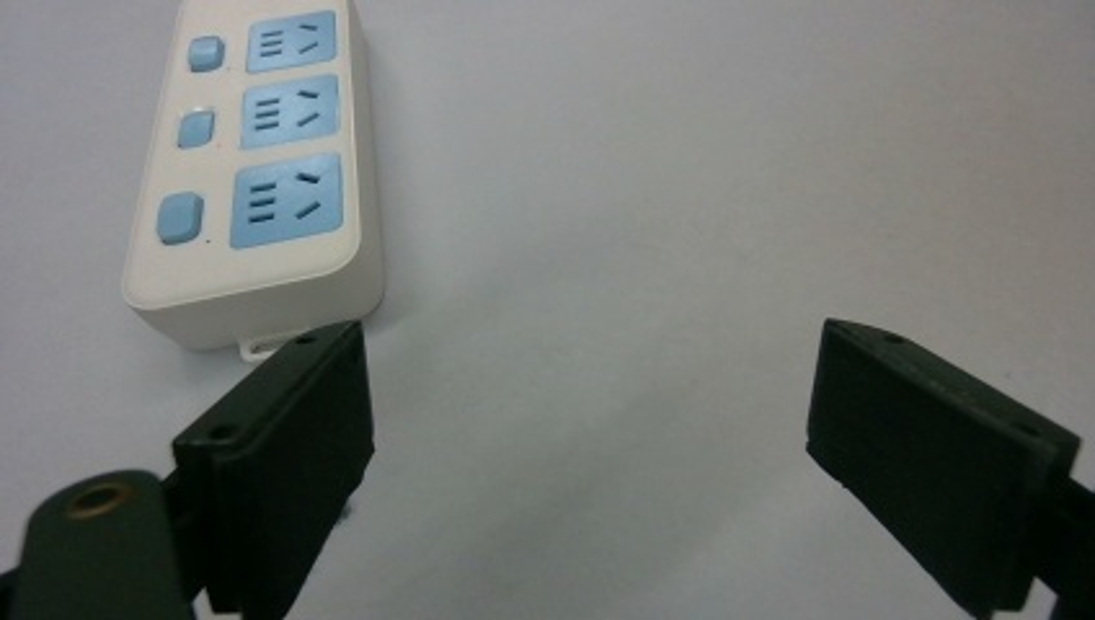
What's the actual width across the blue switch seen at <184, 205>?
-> 1.3 cm
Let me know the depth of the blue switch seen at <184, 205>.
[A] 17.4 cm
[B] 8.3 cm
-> A
